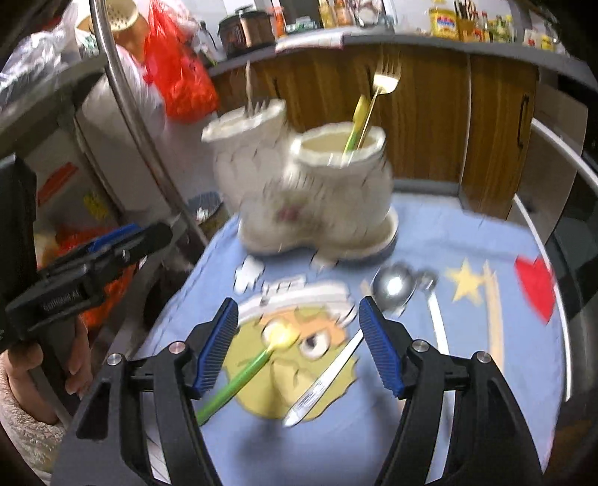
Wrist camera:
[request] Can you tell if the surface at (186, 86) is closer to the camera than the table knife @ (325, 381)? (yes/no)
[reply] no
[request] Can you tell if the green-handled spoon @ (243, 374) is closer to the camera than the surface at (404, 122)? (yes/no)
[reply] yes
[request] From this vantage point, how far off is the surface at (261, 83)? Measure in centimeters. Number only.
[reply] 84.2
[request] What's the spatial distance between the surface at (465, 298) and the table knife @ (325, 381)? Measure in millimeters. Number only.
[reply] 152
